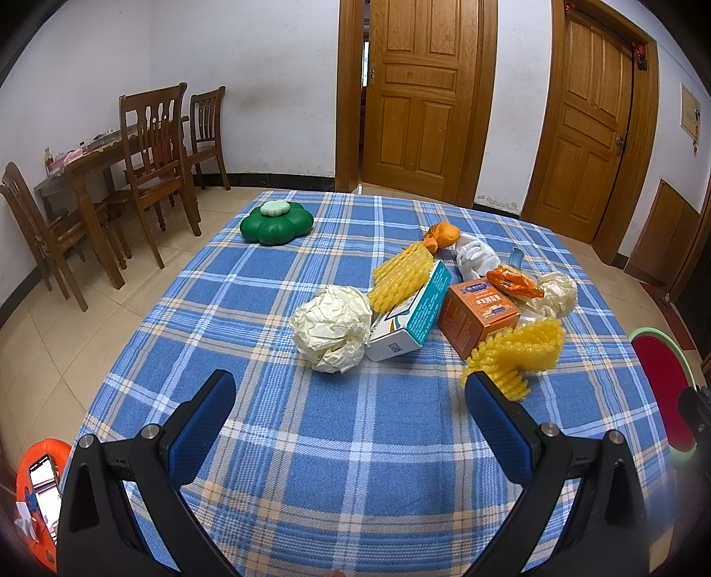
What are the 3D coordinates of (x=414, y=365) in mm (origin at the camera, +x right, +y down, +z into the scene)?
(47, 55, 201)

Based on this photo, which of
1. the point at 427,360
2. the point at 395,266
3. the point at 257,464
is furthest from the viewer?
the point at 395,266

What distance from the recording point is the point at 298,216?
33.6cm

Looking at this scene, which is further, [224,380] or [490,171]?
[490,171]

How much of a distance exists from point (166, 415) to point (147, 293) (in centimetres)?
129.8

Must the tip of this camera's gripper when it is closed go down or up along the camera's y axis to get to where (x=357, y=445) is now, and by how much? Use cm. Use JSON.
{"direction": "down", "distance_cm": 6.0}

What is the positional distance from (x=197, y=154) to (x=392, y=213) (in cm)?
192.2

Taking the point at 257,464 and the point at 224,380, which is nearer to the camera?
the point at 224,380

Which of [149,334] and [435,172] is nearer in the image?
[149,334]

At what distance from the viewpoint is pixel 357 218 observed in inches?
15.29

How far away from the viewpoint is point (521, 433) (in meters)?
0.062

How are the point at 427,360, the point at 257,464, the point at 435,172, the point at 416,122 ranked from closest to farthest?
the point at 257,464 < the point at 427,360 < the point at 416,122 < the point at 435,172

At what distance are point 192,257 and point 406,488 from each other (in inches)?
60.78

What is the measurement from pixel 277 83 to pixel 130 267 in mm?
1581

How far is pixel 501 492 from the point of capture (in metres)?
0.120

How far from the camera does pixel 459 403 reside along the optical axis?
0.574ft

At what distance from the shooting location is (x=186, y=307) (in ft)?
0.779

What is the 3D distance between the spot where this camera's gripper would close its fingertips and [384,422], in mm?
65

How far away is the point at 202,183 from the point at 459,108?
2252 mm

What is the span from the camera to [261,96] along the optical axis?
1545mm

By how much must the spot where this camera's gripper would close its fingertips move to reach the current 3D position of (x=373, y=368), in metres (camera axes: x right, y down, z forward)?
(0.016, 0.021, 0.068)

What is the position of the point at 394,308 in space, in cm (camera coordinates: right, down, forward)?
(3.2, 1.1, 20.9)

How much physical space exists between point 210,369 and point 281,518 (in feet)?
0.409

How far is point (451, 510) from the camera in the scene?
4.58 inches

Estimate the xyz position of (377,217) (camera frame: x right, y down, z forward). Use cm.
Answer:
(3.7, -11.2, 39.2)

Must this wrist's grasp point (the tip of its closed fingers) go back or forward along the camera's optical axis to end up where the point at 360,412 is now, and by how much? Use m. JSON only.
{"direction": "forward", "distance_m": 0.040}

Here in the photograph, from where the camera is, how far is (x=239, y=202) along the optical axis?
1.857 metres
